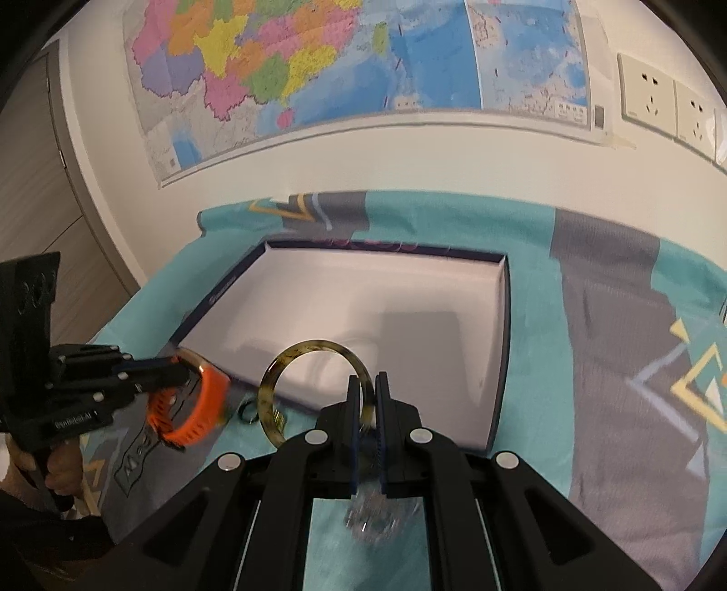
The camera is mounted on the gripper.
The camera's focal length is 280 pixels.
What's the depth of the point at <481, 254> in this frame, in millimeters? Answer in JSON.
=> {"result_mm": 248}
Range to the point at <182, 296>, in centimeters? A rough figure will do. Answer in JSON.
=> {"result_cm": 36}
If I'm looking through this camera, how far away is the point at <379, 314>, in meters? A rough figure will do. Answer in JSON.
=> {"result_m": 0.25}
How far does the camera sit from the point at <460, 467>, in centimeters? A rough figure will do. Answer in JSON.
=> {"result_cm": 6}
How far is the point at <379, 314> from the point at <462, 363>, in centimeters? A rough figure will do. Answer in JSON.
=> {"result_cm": 9}
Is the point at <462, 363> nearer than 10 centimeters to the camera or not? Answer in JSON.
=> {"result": false}
